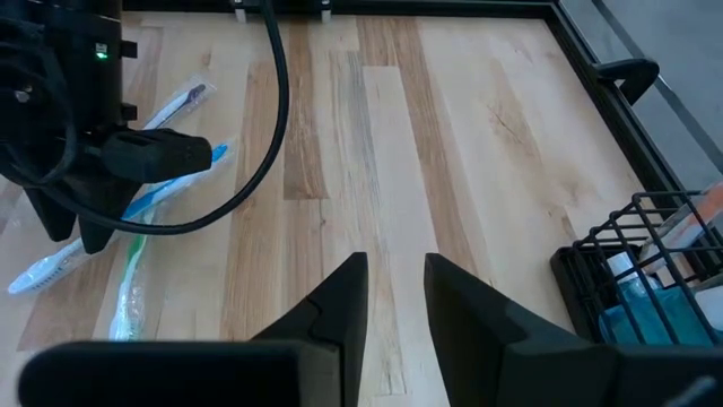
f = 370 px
depth from camera for the spot at (556, 315)
Use cm. Reply in plain English.
It's roughly 29.1 cm from the lens.

The spot at (563, 245) nearer to the lens than the spot at (632, 126)? Answer yes or no.
yes

Give me the depth of the spot at (363, 133). Use cm. Reply in plain English.
Looks like 37.8 cm.

Estimate, in the real 3D scene, the distance from the spot at (563, 245) to the spot at (145, 252). Use cm. Reply in plain English.
I'd say 35.5 cm.

